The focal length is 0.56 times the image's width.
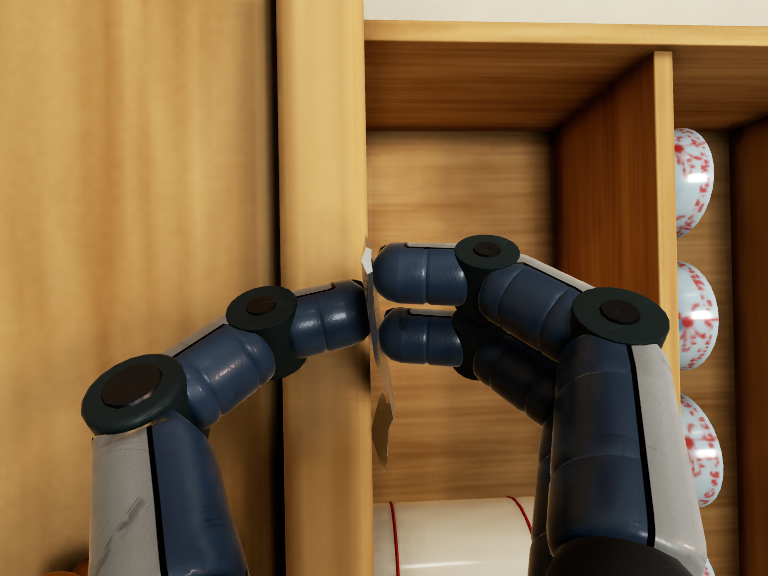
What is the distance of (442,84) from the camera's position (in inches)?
19.54

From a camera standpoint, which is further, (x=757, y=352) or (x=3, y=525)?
(x=757, y=352)

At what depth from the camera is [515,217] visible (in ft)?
2.124

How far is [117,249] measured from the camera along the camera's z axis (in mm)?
159

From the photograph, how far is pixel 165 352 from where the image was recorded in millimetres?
86

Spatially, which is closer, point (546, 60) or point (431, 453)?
point (546, 60)

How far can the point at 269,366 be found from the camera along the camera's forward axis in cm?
9.2

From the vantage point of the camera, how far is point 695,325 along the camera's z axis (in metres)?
0.480

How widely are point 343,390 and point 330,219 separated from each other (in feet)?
0.183

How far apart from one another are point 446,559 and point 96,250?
255 mm

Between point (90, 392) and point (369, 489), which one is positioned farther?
point (369, 489)

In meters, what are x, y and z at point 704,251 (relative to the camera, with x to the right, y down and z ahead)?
(0.483, -0.055, 0.664)

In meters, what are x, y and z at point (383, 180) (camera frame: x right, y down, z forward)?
(-0.001, -0.155, 0.637)

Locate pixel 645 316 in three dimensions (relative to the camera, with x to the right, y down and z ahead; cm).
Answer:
(4.3, 0.5, 7.2)

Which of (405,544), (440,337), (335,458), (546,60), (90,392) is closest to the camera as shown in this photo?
(90,392)

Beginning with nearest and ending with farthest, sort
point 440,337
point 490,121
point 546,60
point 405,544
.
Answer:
point 440,337 → point 405,544 → point 546,60 → point 490,121

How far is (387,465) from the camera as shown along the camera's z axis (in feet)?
2.078

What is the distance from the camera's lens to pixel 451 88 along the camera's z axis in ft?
1.662

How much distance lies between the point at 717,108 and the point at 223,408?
72.8cm

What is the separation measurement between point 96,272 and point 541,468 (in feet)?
0.521

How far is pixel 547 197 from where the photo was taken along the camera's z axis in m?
0.651

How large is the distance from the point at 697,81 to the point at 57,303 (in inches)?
24.88

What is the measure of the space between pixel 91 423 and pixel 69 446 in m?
0.112
